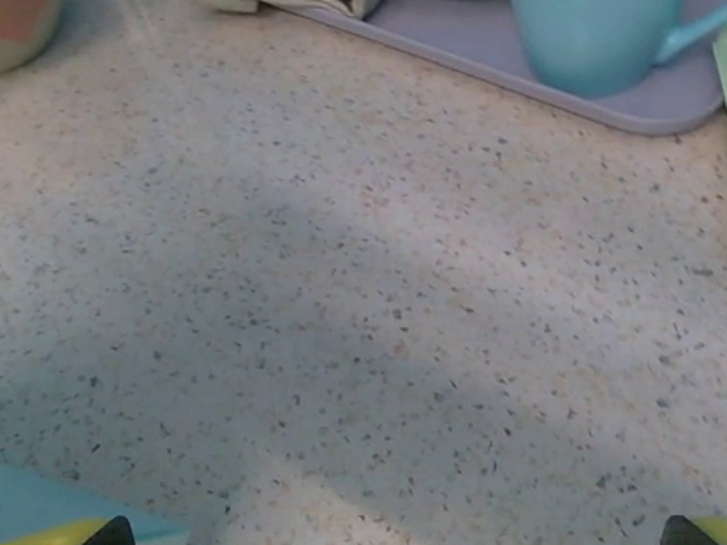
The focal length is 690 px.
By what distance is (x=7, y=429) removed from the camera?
268mm

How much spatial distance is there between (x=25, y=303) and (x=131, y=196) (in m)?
0.07

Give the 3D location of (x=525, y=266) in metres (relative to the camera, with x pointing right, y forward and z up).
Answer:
(0.066, 0.278, 0.002)

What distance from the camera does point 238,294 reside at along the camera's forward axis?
29.1 cm

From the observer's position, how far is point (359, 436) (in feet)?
0.80

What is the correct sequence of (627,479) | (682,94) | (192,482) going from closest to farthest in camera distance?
(627,479), (192,482), (682,94)

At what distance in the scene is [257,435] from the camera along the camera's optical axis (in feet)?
0.82

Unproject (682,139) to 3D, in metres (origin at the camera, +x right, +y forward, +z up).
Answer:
(0.143, 0.306, 0.060)

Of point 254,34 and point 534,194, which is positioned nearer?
point 534,194

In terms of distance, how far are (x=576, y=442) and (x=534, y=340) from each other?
0.139 feet

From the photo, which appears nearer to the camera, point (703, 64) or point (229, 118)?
point (703, 64)

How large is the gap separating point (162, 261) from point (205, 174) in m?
0.05

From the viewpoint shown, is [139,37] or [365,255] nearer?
[365,255]

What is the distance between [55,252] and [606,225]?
247mm

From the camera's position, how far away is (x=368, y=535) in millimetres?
223

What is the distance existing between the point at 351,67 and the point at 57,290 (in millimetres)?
186

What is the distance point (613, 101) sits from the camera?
12.64 inches

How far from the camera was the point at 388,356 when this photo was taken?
26.3 centimetres

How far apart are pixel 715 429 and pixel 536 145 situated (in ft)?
0.49

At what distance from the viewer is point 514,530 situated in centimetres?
21.6

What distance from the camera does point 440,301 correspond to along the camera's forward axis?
274mm

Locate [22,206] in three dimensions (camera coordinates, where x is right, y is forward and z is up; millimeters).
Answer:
(-168, 345, 32)

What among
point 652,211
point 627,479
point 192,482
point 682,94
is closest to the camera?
point 627,479
